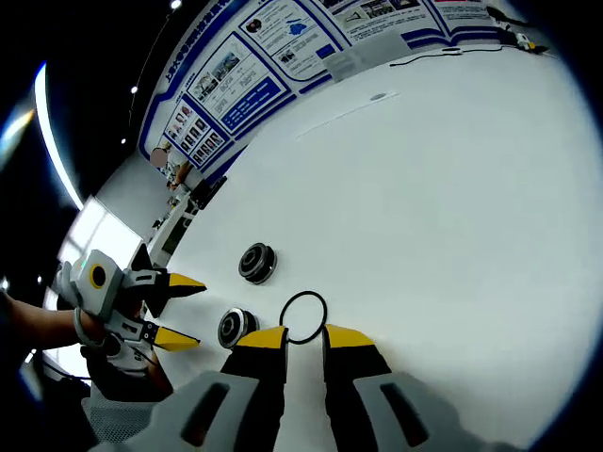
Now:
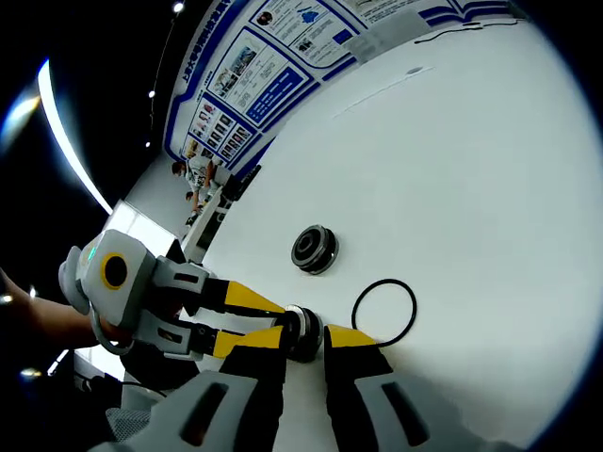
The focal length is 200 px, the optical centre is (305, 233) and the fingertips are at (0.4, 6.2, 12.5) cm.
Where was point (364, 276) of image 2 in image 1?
[293, 286]
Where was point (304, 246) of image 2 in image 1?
[248, 260]
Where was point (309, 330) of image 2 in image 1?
[246, 328]
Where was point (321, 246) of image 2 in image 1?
[261, 260]
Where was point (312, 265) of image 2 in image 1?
[253, 276]
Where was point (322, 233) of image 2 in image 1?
[263, 249]
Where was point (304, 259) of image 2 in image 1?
[247, 271]
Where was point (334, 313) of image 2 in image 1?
[267, 316]
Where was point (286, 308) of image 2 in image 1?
[230, 310]
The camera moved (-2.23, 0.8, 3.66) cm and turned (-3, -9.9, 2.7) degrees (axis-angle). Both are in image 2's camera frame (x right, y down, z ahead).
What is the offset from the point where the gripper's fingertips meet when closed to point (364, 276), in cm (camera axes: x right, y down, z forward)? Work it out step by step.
In image 1: (293, 286)
Lens distortion: too large to triangulate
Depth ≈ 13.5 cm
Right of the camera ≈ 4.2 cm
Down from the camera ≈ 3.1 cm
Offset = (right, down, depth) - fingertips = (4.2, 3.1, 13.5) - (0.4, 6.2, 12.5) = (3.8, -3.1, 1.0) cm
Would closing now pinch that exact spot? no
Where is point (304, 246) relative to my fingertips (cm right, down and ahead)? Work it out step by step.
In image 1: (248, 260)
Lens distortion: too large to triangulate
Depth ≈ 17.8 cm
Right of the camera = (x - centre x) · depth / focal length = (304 - 305) · 17.8 / 200 = -0.1 cm
Down from the camera = (y - centre y) · depth / focal length = (246 - 233) · 17.8 / 200 = 1.2 cm
Offset = (right, down, depth) - fingertips = (-0.1, 1.2, 17.8) - (0.4, 6.2, 12.5) = (-0.5, -5.0, 5.3) cm
Would closing now pinch that exact spot? no
